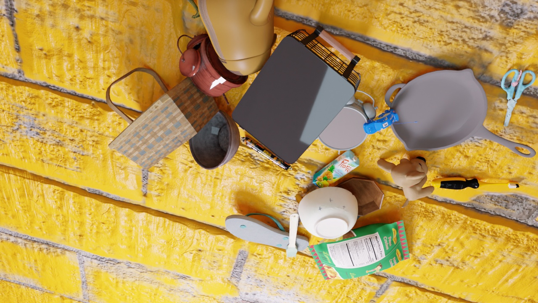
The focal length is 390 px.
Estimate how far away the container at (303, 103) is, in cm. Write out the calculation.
Edges: (343, 47), (264, 146)
Actual size parallel to the image plane ≈ 25.5 cm
Size in pixels = √((343 − 264)² + (146 − 47)²) = 127 px
Distance = focal length × actual size / size in pixels = 390 × 25.5 / 127 = 78.3 cm
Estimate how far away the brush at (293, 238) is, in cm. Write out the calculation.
Edges: (293, 213), (291, 257)
Actual size parallel to the image plane ≈ 12.3 cm
Size in pixels = √((293 − 291)² + (257 − 213)²) = 44 px
Distance = focal length × actual size / size in pixels = 390 × 12.3 / 44 = 109.0 cm
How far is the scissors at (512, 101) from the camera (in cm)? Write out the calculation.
Edges: (535, 73), (503, 125)
Actual size parallel to the image plane ≈ 12.4 cm
Size in pixels = √((535 − 503)² + (125 − 73)²) = 61 px
Distance = focal length × actual size / size in pixels = 390 × 12.4 / 61 = 79.3 cm
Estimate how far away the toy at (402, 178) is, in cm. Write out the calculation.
Edges: (382, 158), (404, 207)
Actual size parallel to the image plane ≈ 12.4 cm
Size in pixels = √((404 − 382)² + (207 − 158)²) = 54 px
Distance = focal length × actual size / size in pixels = 390 × 12.4 / 54 = 89.6 cm
